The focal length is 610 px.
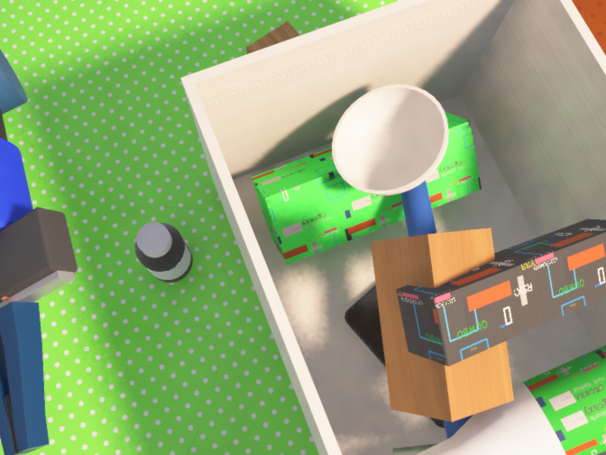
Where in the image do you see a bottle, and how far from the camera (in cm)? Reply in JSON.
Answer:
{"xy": [163, 252], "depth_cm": 54.9}

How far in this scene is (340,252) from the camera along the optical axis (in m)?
0.64

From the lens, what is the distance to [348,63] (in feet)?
1.70

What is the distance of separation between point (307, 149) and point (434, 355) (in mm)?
331

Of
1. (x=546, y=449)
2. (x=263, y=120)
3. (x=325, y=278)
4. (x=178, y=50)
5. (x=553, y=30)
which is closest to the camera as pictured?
(x=546, y=449)

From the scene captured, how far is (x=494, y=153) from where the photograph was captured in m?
0.67

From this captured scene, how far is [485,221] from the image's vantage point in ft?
2.15

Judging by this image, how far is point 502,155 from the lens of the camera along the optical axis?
0.65 metres

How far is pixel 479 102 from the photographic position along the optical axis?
0.66 m

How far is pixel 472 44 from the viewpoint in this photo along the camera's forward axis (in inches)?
22.98

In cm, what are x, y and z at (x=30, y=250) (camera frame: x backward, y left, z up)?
(-40.4, 18.3, -1.5)

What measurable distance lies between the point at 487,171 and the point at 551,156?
10.7 centimetres

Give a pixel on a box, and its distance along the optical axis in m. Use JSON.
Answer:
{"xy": [520, 290], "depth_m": 0.404}

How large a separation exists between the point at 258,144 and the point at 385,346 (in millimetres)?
256

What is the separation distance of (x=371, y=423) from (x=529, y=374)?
165mm

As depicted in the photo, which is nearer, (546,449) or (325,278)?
(546,449)

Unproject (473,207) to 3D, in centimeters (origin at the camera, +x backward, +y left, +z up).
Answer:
(-66.0, -18.2, 2.2)

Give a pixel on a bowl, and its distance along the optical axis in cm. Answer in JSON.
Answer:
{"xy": [390, 140], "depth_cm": 56.1}

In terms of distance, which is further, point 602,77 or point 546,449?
point 602,77

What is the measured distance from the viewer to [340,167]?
542 mm
